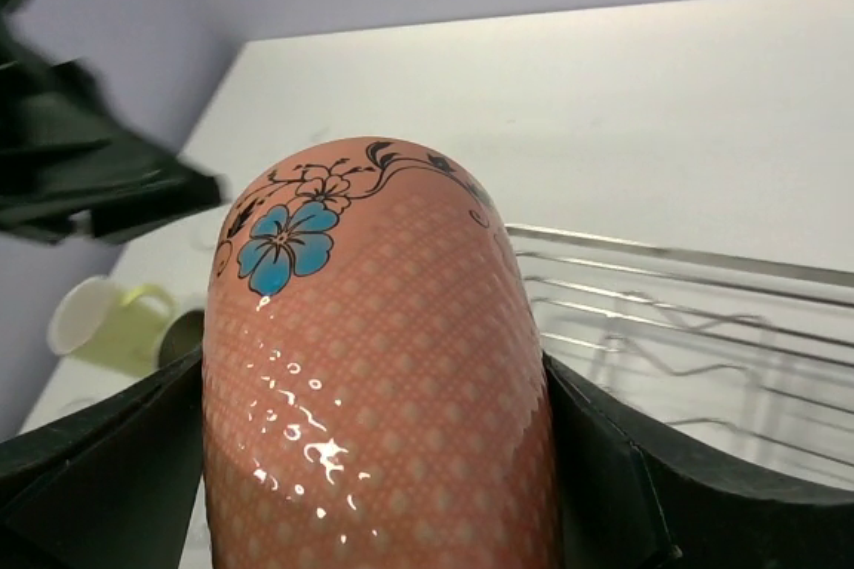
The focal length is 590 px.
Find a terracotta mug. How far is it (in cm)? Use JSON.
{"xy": [381, 452], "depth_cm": 8.7}
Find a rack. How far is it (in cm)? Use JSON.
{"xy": [730, 348], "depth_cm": 39.5}
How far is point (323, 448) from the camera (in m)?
0.09
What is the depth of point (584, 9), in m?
0.60
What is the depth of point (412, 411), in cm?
9.0
